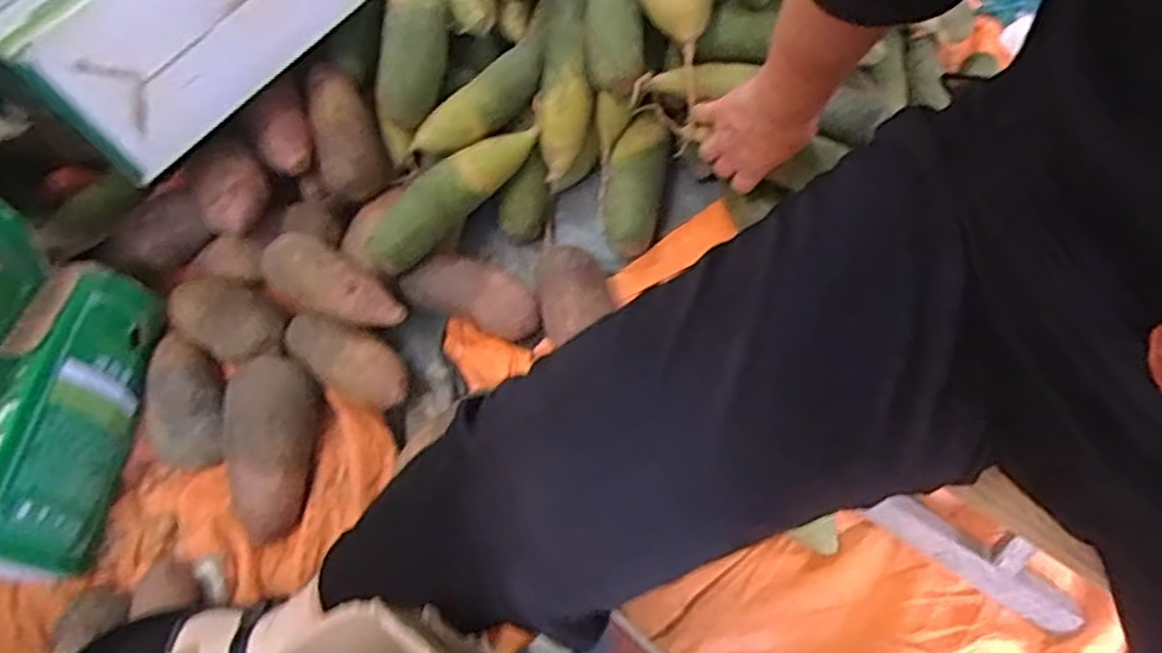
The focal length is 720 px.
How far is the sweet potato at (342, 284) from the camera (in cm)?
68.0
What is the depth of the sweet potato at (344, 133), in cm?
74.3
